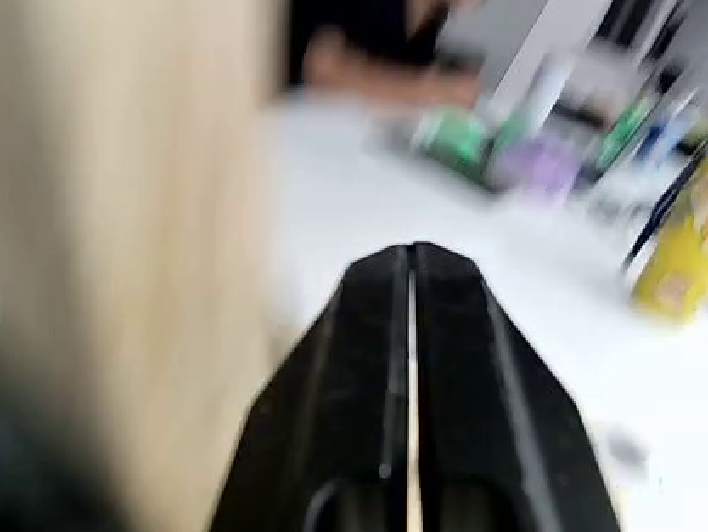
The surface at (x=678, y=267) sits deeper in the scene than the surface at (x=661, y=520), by eighteen centimetres.
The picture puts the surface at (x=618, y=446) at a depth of thirty-one centimetres.
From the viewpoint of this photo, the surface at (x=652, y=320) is forty-six centimetres away.
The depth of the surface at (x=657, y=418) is thirty-four centimetres.
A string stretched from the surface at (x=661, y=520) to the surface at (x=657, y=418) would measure nine centimetres.
